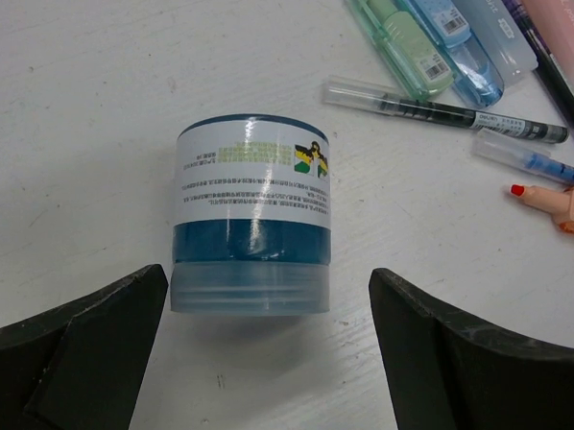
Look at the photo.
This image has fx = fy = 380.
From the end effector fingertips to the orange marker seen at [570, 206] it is 174 millimeters.
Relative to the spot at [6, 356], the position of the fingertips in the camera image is higher.
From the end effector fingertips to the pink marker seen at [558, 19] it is 231 millimeters.
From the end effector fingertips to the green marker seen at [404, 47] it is 147 millimeters.
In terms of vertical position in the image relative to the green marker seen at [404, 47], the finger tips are further down.
